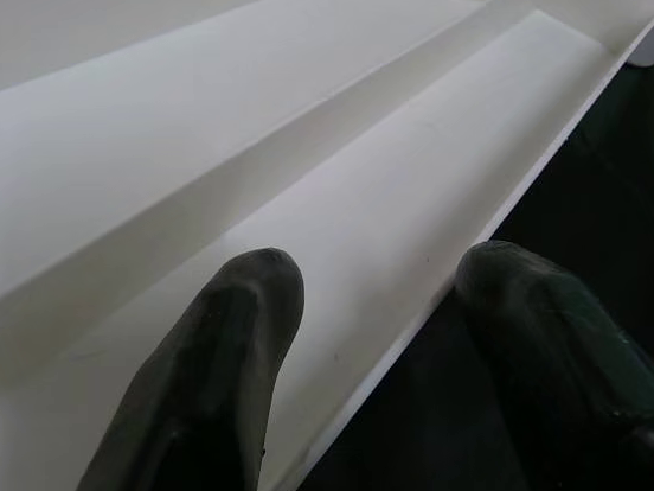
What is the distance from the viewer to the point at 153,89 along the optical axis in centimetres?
18.1

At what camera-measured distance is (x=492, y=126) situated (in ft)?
0.690

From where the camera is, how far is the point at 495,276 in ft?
0.270

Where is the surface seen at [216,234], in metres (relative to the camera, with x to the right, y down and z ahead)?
(-0.033, -0.003, 0.144)

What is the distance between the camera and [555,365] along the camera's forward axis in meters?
0.062

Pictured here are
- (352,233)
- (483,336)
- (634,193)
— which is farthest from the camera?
(634,193)

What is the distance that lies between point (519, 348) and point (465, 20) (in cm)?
19.4

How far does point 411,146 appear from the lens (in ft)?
0.628

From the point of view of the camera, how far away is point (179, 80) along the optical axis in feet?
0.614

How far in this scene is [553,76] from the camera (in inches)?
9.64

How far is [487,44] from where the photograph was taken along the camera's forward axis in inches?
9.70

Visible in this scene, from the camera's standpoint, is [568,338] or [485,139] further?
[485,139]

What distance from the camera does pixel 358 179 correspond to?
0.174 metres

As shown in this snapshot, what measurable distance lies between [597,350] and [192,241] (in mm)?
107

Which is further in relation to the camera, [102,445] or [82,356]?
[82,356]

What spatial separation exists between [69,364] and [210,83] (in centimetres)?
12.0

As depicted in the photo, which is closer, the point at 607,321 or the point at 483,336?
the point at 607,321

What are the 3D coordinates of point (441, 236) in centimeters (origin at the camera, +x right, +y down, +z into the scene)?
(3.9, -0.3, 16.5)

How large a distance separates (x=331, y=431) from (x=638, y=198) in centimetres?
19.2

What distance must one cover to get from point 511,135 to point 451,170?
0.043m

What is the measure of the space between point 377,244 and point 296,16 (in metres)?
0.138

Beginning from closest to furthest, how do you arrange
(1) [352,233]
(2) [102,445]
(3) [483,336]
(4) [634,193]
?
(2) [102,445], (3) [483,336], (1) [352,233], (4) [634,193]

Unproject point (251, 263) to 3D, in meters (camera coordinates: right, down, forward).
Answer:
(-0.014, 0.003, 0.088)
